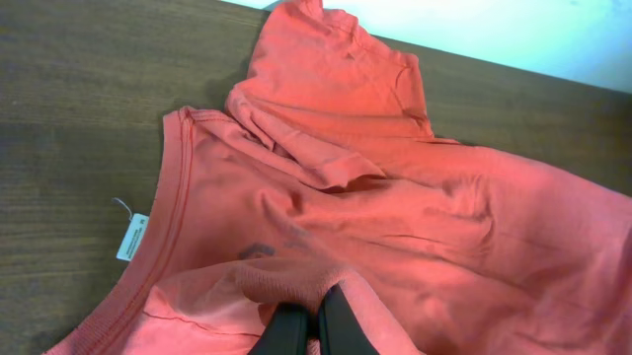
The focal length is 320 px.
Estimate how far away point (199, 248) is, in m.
0.233
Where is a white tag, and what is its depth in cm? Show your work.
Location: (132, 240)
Opposite edges: (124, 259), (142, 215)
Size in the image = √((142 − 124)² + (259 − 215)²) = 48 px
True size ≈ 3.2 cm
Depth = focal length × true size / size in the image = 320 × 3.2 / 48 = 21.3 cm
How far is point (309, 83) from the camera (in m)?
0.313
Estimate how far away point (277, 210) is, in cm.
26.3
